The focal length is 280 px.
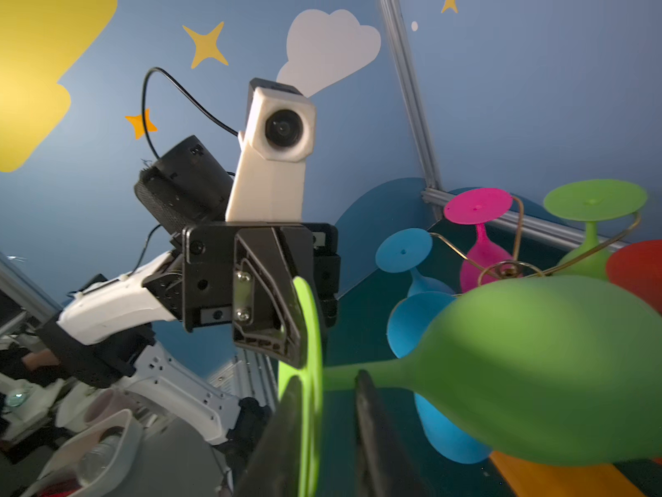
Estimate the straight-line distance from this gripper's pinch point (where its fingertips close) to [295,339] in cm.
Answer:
3.4

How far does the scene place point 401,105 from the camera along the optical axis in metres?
0.789

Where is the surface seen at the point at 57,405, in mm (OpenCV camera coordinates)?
(-1031, 548, 1065)

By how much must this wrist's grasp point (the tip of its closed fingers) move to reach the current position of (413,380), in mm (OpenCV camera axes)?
(37, 6, 22)

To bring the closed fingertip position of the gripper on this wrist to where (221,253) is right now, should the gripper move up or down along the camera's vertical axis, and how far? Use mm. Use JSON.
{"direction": "up", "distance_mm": 42}

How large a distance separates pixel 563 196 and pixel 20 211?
910mm

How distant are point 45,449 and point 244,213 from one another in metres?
1.541

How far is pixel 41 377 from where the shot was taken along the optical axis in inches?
44.64

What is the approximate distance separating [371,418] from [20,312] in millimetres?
1041

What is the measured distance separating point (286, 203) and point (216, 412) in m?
0.454

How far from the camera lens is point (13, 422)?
1.030m

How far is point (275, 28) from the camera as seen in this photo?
60.2 cm

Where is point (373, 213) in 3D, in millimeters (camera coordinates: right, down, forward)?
(131, -105, 872)

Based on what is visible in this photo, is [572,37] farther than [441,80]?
No

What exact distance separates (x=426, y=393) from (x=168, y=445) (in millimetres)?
846

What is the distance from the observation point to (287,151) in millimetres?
153

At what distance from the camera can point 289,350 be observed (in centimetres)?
13.6

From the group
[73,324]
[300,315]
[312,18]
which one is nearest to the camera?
[300,315]

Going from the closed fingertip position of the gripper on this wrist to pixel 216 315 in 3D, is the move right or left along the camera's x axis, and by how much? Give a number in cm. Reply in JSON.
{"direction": "left", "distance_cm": 6.9}

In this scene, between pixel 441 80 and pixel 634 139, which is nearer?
pixel 634 139

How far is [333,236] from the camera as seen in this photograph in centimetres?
19.2

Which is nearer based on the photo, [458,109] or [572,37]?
[572,37]

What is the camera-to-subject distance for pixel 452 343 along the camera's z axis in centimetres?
12.4

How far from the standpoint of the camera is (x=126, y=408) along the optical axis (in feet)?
2.720

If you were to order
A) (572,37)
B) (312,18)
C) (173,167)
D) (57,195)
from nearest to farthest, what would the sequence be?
1. (173,167)
2. (572,37)
3. (57,195)
4. (312,18)

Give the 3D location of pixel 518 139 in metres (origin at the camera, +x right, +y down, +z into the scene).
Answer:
(0.407, -0.222, 0.605)

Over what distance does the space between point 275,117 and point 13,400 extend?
1570mm
